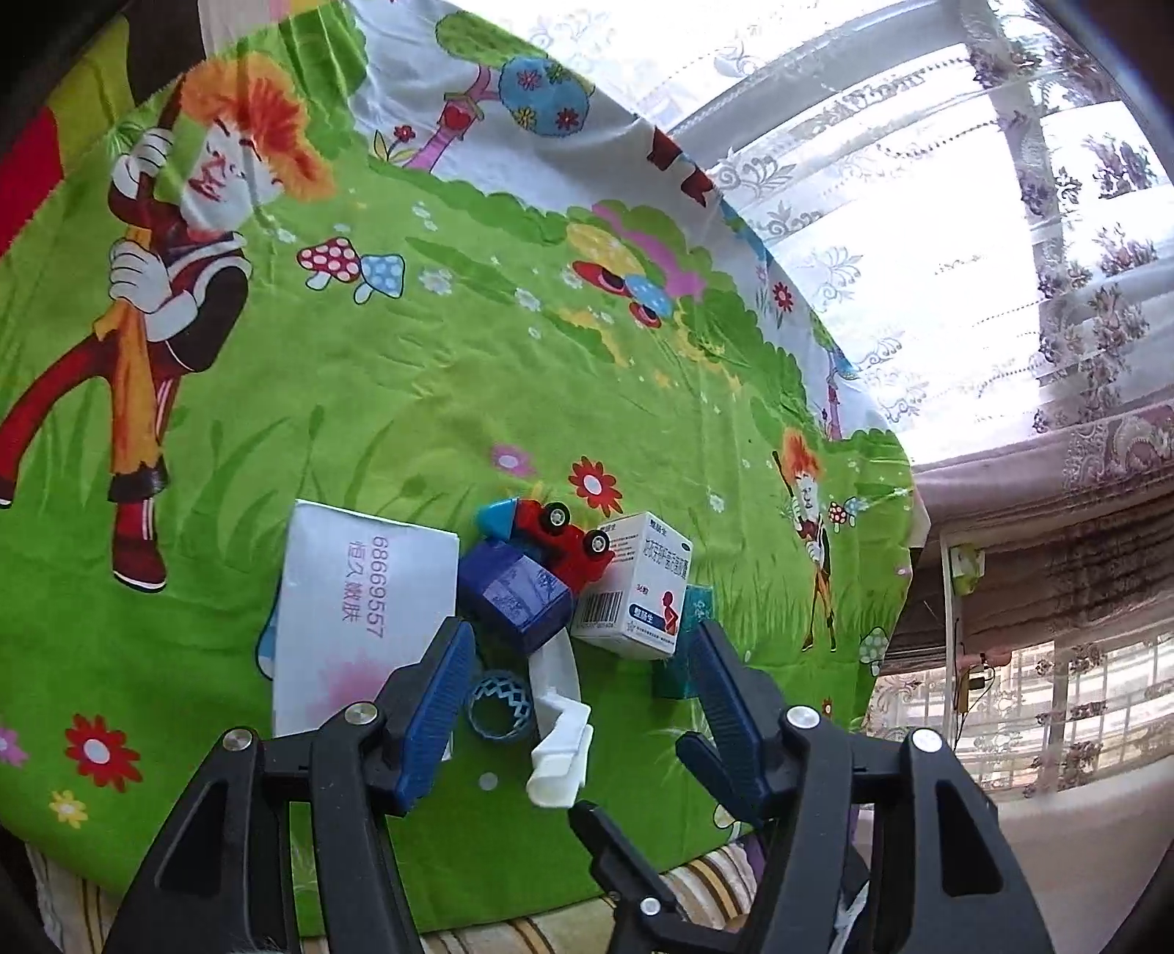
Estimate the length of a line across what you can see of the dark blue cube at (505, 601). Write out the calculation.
True size ≈ 3.4 cm
Edge pixels: (486, 627), (536, 562)
Apparent size = √((536 − 486)² + (627 − 562)²) = 82 px
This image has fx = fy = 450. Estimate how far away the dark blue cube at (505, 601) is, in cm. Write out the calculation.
Depth = focal length × true size ÷ apparent size = 450 × 3.4 ÷ 82 = 18.7 cm
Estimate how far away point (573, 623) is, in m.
0.233
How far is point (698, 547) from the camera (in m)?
0.319
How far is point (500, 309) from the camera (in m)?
0.251
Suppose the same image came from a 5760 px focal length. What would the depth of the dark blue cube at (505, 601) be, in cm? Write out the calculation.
Depth = focal length × true size ÷ apparent size = 5760 × 3.4 ÷ 82 = 238.8 cm
